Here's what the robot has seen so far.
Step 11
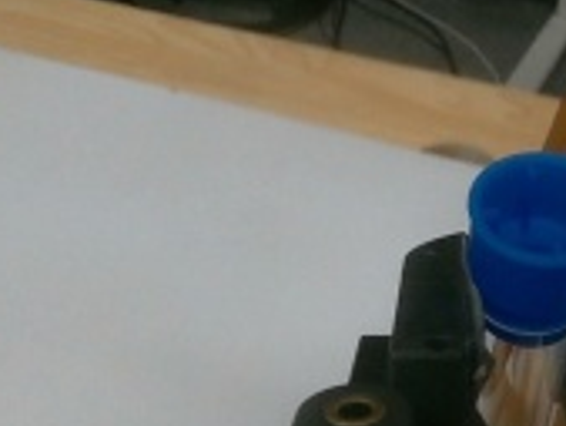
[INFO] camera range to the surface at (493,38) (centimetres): 162
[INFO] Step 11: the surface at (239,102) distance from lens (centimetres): 43
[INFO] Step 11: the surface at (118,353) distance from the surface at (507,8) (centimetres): 165
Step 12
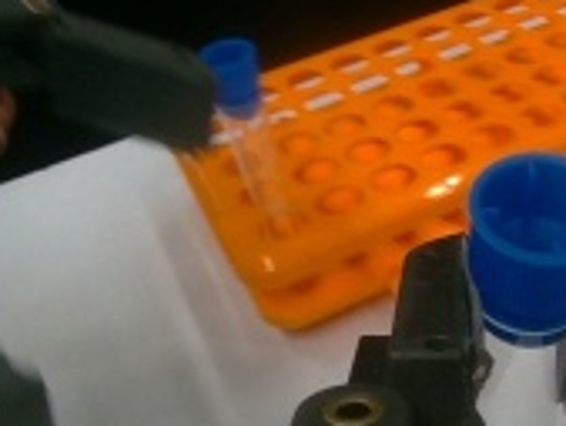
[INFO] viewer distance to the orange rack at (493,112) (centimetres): 29
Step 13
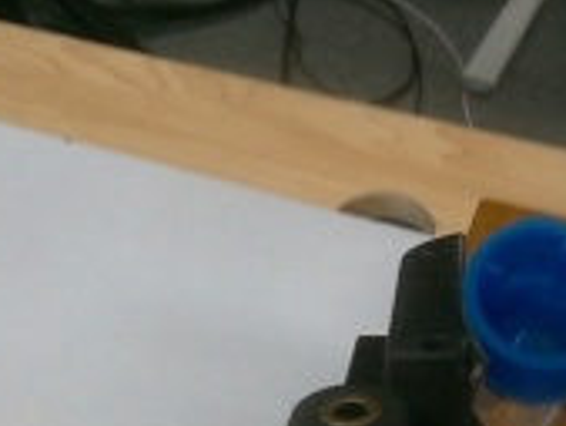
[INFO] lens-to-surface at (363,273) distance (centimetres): 29
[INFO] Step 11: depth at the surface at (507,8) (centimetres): 171
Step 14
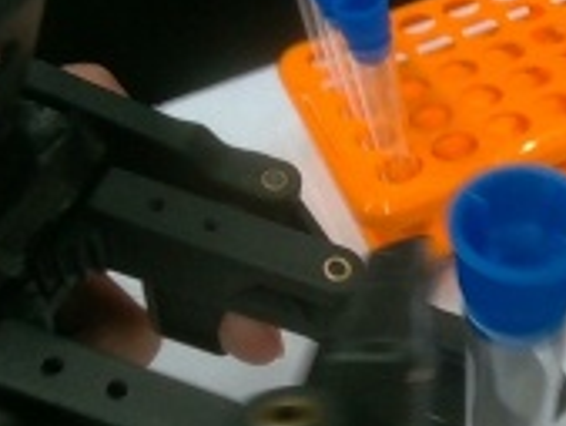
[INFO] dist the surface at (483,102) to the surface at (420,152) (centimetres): 4
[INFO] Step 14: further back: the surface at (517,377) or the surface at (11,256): surface at (11,256)
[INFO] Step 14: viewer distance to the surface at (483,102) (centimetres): 28
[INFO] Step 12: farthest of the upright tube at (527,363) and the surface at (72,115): surface at (72,115)
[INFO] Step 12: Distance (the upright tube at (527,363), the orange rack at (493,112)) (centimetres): 23
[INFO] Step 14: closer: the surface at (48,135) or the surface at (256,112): surface at (48,135)
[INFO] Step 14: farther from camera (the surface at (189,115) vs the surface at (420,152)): surface at (189,115)
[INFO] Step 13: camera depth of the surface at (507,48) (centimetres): 144
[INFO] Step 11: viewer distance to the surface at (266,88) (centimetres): 44
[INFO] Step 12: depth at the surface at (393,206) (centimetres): 26
